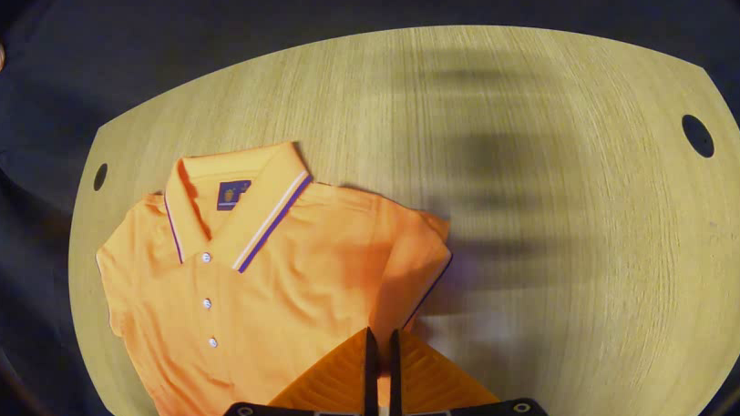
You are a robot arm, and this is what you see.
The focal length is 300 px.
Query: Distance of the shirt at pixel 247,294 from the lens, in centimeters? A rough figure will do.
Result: roughly 22 centimeters
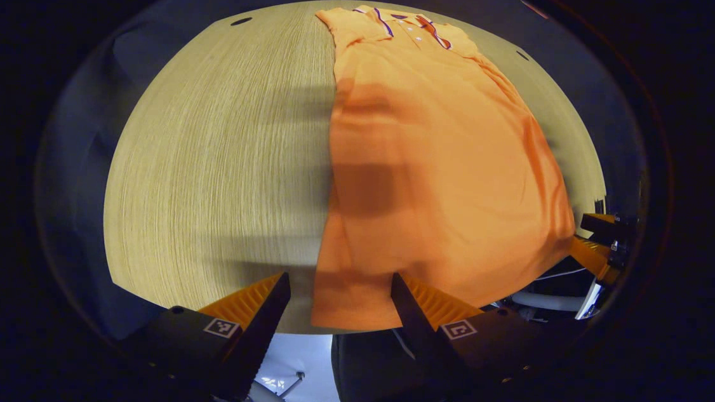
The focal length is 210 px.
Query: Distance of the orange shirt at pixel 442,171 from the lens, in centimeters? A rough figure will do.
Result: roughly 16 centimeters
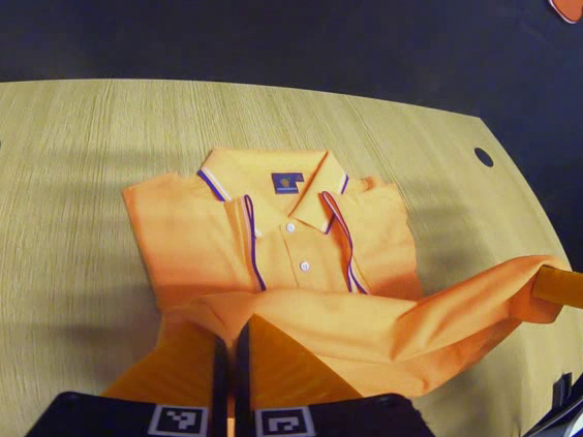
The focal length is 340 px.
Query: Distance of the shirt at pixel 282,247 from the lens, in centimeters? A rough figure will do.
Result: roughly 34 centimeters
